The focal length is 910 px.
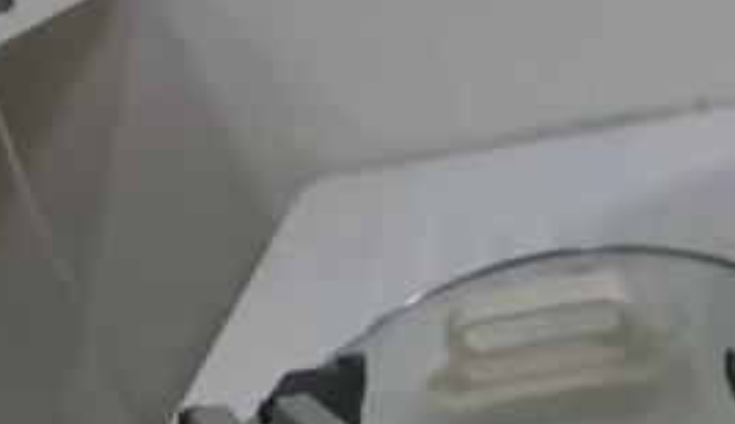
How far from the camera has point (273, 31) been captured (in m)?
0.732

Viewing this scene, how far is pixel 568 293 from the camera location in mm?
391

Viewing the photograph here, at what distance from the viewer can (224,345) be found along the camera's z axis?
1.884 ft

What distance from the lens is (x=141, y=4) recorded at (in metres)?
0.744

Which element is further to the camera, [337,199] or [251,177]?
[251,177]

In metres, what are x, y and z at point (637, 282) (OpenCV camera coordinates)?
(0.152, 0.039, 0.496)

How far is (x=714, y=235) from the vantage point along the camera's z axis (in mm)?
522

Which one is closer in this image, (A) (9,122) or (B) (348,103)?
(B) (348,103)

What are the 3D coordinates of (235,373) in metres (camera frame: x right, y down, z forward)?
(-0.073, 0.091, 0.540)

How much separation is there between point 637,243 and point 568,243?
0.044 meters

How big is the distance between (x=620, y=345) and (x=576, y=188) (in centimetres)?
24.7

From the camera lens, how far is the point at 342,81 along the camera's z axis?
73.9 centimetres

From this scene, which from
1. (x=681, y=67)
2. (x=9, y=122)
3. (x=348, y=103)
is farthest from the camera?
(x=9, y=122)

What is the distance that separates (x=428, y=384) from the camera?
474 millimetres

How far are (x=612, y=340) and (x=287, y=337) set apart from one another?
0.742 feet

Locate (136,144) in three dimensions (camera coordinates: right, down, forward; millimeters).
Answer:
(-192, -58, 800)

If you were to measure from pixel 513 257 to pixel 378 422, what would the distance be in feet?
0.512

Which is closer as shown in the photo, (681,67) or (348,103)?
(681,67)

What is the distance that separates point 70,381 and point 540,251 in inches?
21.82

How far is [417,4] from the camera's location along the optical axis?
27.48 inches

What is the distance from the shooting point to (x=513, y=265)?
55.3 centimetres

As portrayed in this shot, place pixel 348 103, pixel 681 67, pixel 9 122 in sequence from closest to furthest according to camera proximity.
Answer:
pixel 681 67, pixel 348 103, pixel 9 122

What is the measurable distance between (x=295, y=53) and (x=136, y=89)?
141 millimetres
